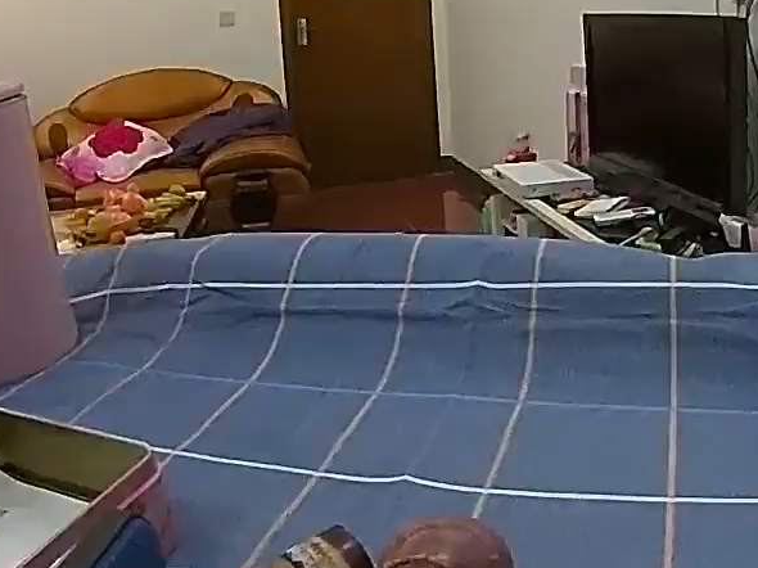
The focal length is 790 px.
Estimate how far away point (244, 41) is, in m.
4.186
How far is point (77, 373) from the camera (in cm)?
51.9
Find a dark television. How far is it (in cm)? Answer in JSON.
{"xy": [666, 81], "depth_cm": 187.6}
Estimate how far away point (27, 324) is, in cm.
52.5
